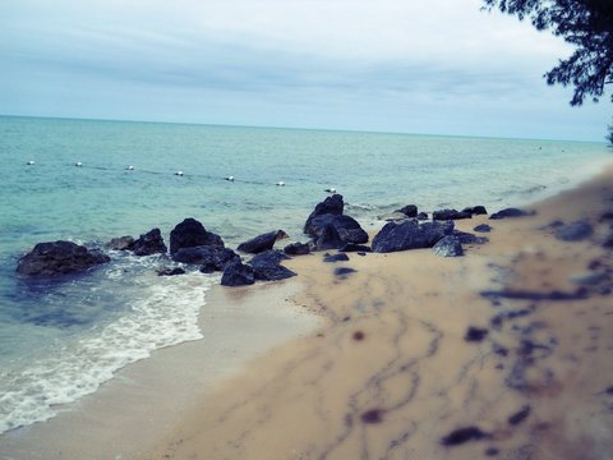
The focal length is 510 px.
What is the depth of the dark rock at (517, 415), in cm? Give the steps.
Opposite edges: (508, 423), (530, 408)
Physical size ≈ 28.2 cm
Apparent size = sqrt((530 - 508)^2 + (423 - 408)^2) = 27 px
Depth = focal length * physical size / apparent size = 510 * 28.2 / 27 = 532.7 cm
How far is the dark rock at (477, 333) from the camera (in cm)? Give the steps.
Opposite edges: (465, 334), (487, 334)
Physical size ≈ 33.2 cm
Apparent size = 487 - 465 = 22 px
Depth = focal length * physical size / apparent size = 510 * 33.2 / 22 = 769.6 cm
